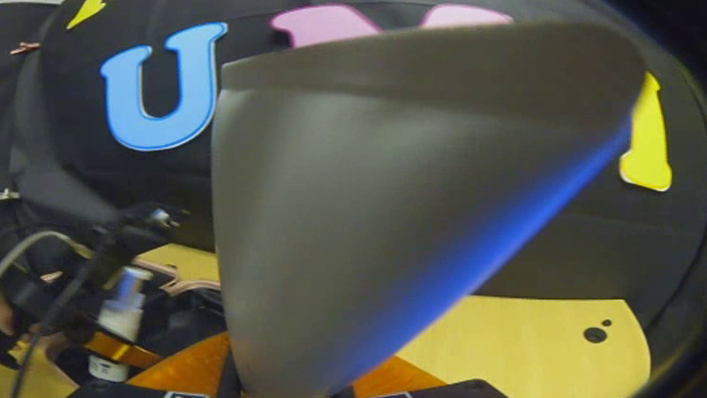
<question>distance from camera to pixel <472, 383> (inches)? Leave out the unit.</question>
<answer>2.8</answer>
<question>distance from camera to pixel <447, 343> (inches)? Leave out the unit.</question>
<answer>13.6</answer>
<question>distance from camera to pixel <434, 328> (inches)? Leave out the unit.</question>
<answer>15.1</answer>
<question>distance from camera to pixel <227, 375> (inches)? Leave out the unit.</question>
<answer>3.1</answer>
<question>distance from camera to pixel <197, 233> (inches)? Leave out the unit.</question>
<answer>23.1</answer>
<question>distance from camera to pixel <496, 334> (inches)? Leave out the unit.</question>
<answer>14.0</answer>
